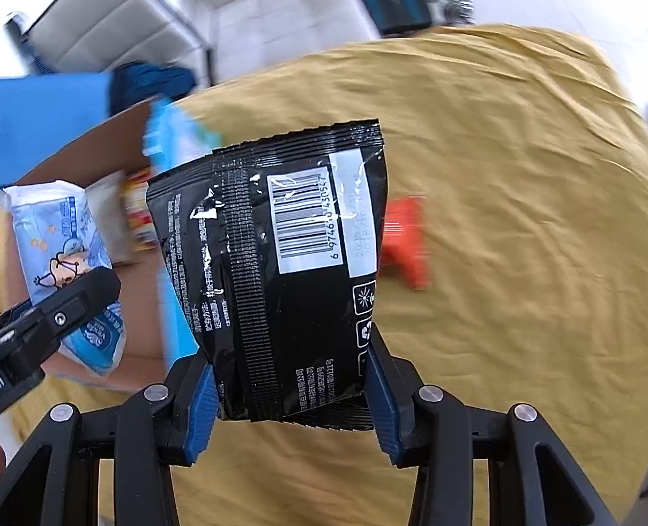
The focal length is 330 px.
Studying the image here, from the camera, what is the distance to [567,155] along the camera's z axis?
0.25 m

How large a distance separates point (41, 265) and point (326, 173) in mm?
159

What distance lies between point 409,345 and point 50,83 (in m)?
0.95

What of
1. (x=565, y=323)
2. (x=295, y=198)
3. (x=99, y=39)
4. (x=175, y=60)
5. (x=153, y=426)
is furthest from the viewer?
(x=175, y=60)

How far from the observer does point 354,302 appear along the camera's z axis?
106mm

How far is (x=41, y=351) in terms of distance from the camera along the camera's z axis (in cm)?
9.4

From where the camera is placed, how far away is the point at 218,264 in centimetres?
9.5

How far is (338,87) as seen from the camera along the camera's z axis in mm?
305

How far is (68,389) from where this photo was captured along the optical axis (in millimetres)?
385

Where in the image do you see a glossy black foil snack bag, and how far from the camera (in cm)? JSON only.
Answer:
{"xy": [279, 267], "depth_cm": 9.8}

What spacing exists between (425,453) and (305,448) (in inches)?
11.01

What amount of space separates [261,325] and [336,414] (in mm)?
46

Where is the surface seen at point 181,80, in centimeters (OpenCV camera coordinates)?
(-36.1, -47.4, 70.4)

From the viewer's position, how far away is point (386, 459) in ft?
0.94

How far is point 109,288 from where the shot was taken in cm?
14.0

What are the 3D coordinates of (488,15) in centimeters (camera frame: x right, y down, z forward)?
(70.4, -97.5, 92.7)

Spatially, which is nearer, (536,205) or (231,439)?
(536,205)

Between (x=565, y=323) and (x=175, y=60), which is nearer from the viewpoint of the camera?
(x=565, y=323)
